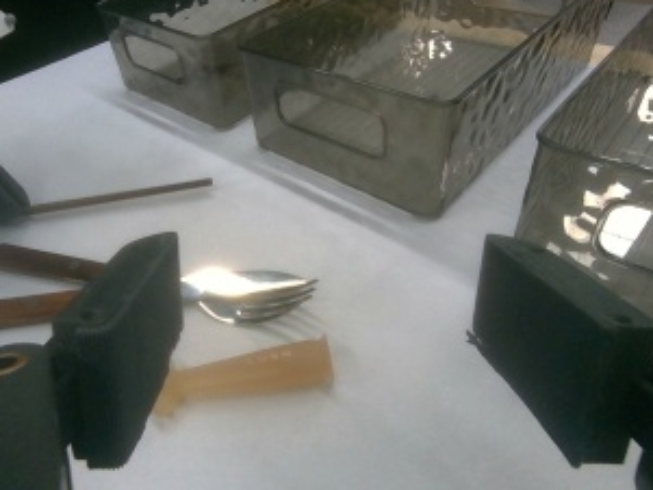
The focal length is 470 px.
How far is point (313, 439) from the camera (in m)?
0.192
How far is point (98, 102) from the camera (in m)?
0.443
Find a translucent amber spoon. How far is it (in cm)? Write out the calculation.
Pixel: (250, 374)
Opposite edges: (238, 355), (245, 396)
Size in the image = sqrt((245 - 238)^2 + (396 - 355)^2) = 42 px
Real size: about 1.8 cm
Distance = focal length * real size / size in the image = 470 * 1.8 / 42 = 20.1 cm
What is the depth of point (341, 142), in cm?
29.7
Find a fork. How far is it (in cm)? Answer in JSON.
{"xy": [244, 287], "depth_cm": 25.4}
